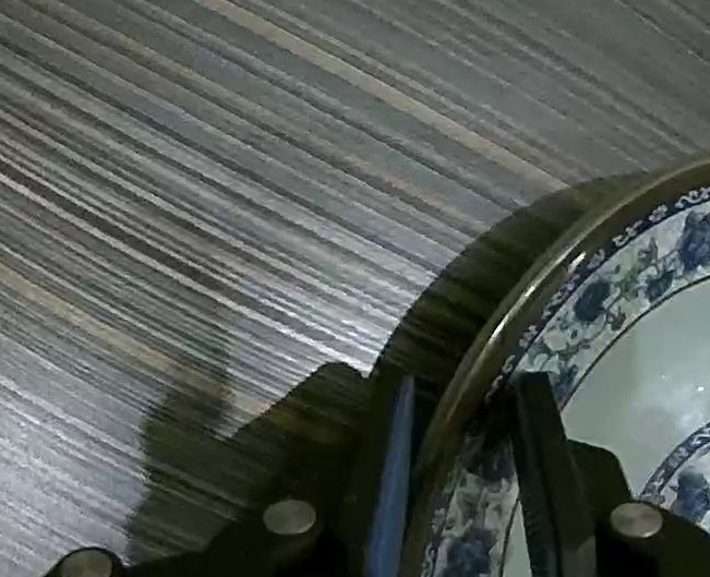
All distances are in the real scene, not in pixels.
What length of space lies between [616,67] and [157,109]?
0.120 meters

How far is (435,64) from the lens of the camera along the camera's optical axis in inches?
6.07

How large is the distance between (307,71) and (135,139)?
42 mm

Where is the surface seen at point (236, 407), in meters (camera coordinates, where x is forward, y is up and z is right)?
(0.138, -0.025, -0.025)

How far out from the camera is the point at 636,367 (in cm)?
14.1

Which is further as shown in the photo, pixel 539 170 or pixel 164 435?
pixel 539 170

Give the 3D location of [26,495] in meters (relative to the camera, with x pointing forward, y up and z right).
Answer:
(0.127, -0.045, -0.071)

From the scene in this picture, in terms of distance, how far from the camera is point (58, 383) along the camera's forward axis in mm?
131

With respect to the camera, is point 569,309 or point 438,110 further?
point 438,110

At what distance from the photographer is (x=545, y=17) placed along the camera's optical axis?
0.162 meters

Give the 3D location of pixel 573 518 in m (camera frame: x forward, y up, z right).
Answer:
(0.080, -0.030, 0.027)

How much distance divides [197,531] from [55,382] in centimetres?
4.2

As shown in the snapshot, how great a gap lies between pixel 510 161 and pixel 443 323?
0.140 feet

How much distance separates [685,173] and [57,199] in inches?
5.29

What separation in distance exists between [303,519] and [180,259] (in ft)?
0.239

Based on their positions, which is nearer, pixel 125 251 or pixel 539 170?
pixel 125 251

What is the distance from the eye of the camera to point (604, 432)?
141 millimetres

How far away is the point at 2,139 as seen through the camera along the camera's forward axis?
0.131 metres

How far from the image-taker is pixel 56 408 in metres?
0.130

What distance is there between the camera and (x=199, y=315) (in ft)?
0.453

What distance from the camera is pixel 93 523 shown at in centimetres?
12.9
